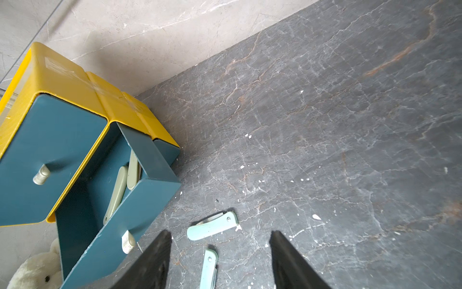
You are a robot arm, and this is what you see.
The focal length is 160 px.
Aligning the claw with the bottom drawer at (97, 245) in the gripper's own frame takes 15.0 centimeters left and 9.7 centimeters down.
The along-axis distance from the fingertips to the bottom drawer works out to 5.8 centimeters.
